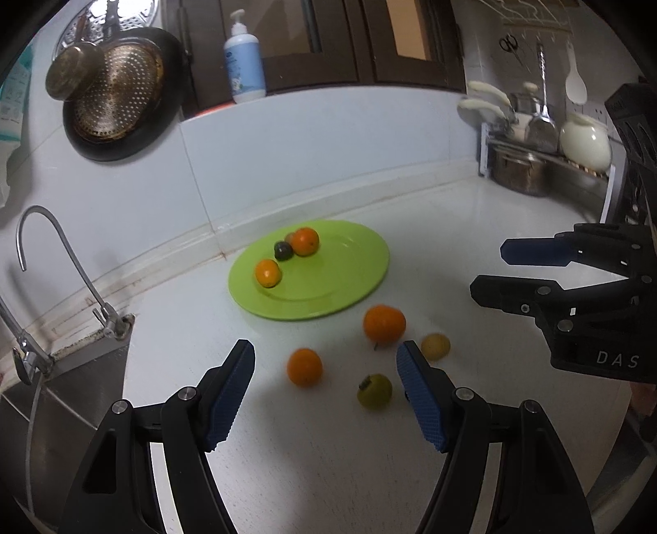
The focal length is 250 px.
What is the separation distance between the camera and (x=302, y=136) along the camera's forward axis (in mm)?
388

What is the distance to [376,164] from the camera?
0.477 m

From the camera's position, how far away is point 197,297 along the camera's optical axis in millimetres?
339

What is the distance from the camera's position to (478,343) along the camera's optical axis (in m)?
0.210

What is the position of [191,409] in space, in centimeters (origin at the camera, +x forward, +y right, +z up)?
(6.4, -4.3, -4.2)

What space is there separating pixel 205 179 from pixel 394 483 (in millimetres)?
454

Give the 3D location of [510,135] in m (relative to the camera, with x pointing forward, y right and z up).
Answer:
(0.453, 0.490, 0.378)

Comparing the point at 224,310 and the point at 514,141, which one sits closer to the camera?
the point at 224,310

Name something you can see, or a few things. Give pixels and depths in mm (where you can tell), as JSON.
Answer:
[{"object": "dark stem", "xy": [366, 381], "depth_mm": 182}, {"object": "round lime-green plate", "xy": [349, 279], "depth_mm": 306}, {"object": "pale yellow round fruit", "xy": [435, 346], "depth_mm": 198}, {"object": "white-and-blue pump bottle", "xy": [243, 62]}, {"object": "perforated metal strainer", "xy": [119, 95]}, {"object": "small dark round fruit", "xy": [282, 249], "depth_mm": 354}]

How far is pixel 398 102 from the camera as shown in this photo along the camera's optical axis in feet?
1.363

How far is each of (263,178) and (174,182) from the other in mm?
154

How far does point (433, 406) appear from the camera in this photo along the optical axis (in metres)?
0.069

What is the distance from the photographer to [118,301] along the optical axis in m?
0.360

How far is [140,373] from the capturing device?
23.4 cm

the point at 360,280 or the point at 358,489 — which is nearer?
the point at 358,489

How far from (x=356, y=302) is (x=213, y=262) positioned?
10.69 inches

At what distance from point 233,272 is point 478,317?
31.6cm

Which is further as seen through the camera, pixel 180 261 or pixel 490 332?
pixel 180 261
